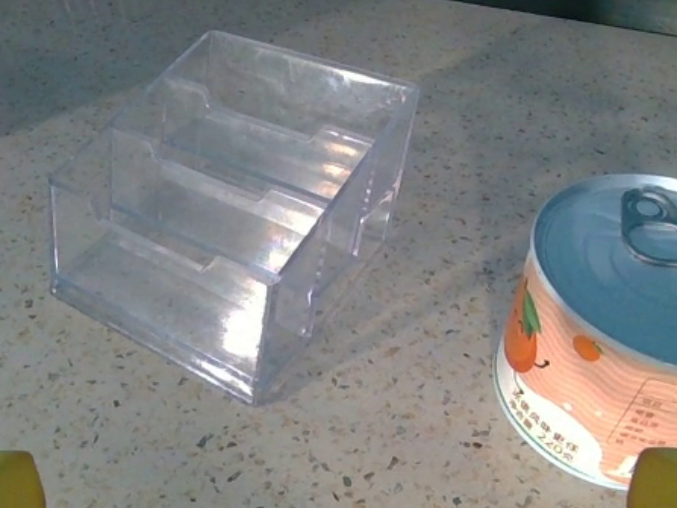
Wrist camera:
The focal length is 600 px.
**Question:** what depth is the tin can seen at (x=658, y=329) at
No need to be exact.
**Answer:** 15 cm

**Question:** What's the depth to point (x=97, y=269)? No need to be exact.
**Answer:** 24 cm

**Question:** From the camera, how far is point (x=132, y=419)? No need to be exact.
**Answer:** 19 cm

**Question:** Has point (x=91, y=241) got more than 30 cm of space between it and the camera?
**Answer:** nope

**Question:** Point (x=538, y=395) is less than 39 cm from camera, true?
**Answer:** yep

